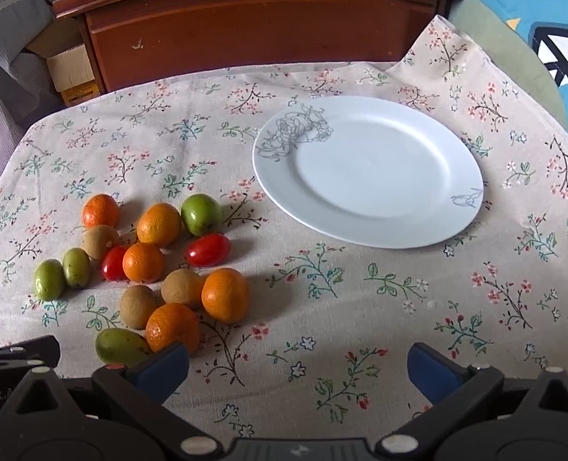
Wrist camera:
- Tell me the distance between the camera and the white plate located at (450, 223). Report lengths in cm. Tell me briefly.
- I'd estimate 24.2cm.
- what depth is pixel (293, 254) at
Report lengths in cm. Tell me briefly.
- Estimated at 24.0cm.
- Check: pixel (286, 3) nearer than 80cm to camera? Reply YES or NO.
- YES.
